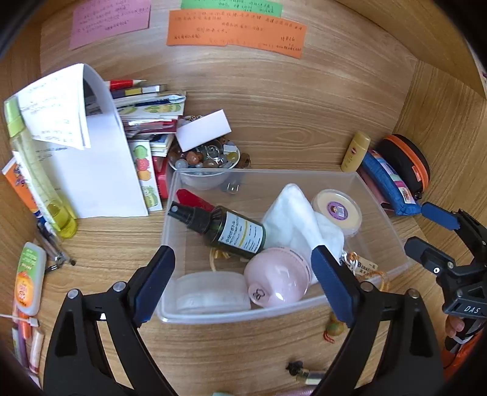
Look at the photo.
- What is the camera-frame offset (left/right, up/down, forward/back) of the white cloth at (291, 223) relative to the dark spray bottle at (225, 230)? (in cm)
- 6.0 cm to the right; 0.5 cm up; 0.8 cm forward
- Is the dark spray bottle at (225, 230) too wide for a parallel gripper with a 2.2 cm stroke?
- Yes
